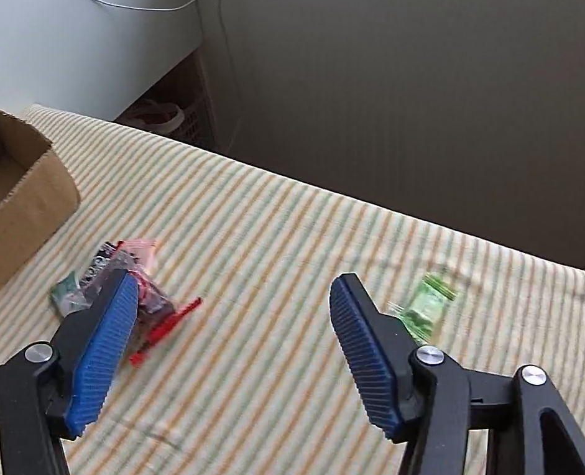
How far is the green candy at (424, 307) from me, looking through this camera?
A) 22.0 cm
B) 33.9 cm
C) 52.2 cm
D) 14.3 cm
A
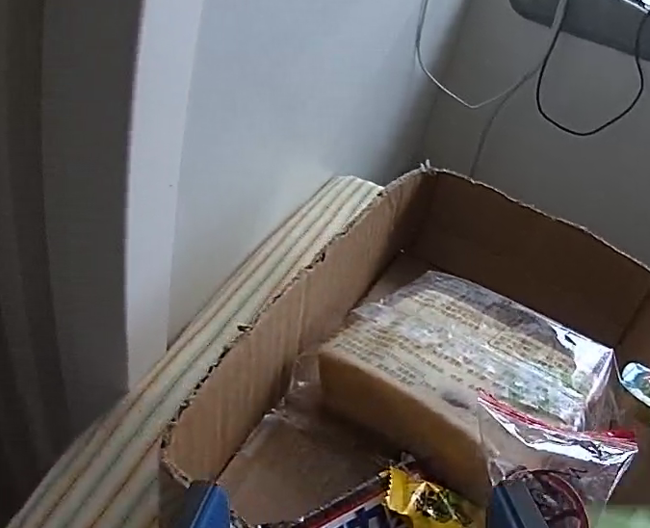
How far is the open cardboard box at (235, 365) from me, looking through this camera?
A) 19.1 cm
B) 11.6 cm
A
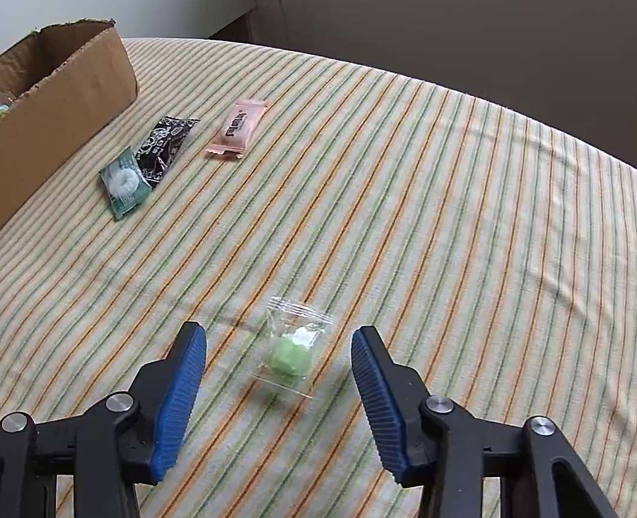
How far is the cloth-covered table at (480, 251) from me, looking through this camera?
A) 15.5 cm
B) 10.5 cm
A
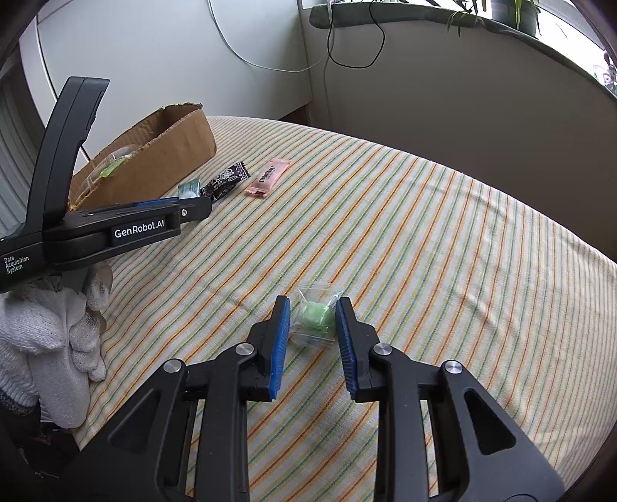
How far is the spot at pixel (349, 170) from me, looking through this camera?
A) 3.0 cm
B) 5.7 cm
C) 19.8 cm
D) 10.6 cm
C
